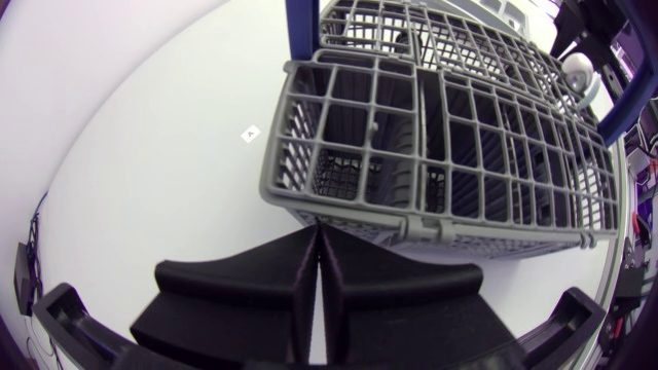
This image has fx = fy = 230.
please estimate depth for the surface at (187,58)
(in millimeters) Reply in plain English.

Along the camera's viewing axis, the surface at (187,58) is 321 mm out.

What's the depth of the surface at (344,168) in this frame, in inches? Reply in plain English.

In camera coordinates, the surface at (344,168) has a depth of 7.9 in.

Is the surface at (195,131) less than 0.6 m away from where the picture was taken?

yes

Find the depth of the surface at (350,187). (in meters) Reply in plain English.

Looking through the camera, the surface at (350,187) is about 0.202 m away.

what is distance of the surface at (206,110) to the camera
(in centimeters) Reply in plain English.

Seen from the camera, the surface at (206,110) lies at a depth of 25.9 cm.

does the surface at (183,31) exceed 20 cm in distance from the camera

yes

